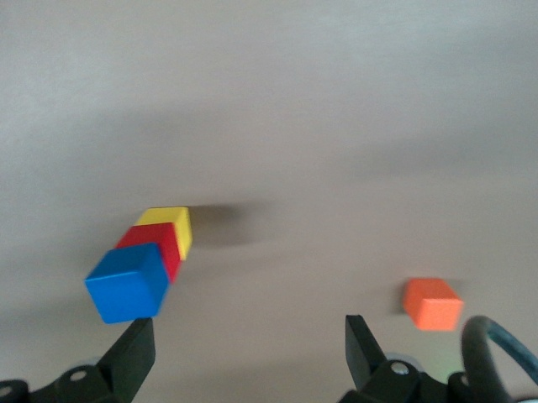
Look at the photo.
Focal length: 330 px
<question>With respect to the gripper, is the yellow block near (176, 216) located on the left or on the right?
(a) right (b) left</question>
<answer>b</answer>
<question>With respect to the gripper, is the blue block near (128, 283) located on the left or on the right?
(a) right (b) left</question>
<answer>b</answer>
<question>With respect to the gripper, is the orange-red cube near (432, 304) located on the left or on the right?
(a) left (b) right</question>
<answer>b</answer>
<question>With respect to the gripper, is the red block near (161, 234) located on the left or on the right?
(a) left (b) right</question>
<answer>a</answer>
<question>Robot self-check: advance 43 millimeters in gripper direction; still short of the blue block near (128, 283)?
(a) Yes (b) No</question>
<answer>a</answer>
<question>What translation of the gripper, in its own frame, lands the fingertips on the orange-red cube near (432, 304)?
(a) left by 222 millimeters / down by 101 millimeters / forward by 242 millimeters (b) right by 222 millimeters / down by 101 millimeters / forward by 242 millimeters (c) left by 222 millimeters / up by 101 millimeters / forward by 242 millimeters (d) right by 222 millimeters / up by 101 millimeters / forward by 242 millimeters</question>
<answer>b</answer>
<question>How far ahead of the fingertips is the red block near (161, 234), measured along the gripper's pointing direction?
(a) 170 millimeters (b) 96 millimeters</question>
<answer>a</answer>
